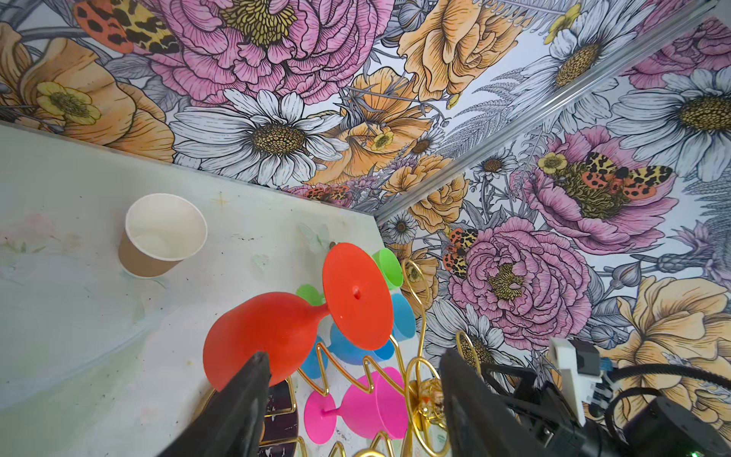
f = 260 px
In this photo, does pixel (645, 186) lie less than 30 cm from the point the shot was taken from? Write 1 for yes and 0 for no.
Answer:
0
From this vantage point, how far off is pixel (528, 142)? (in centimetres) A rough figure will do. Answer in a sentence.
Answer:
The depth of pixel (528, 142) is 77 cm.
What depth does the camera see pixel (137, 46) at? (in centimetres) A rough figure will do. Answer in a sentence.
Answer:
Along the camera's viewing axis, pixel (137, 46) is 32 cm out.
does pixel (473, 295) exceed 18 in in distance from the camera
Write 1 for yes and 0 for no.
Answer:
1
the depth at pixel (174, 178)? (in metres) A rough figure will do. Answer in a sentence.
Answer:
Pixel (174, 178) lies at roughly 0.45 m from the camera.
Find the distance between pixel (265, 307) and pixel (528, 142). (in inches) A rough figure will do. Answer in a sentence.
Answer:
The distance separating pixel (265, 307) and pixel (528, 142) is roughly 34 in.
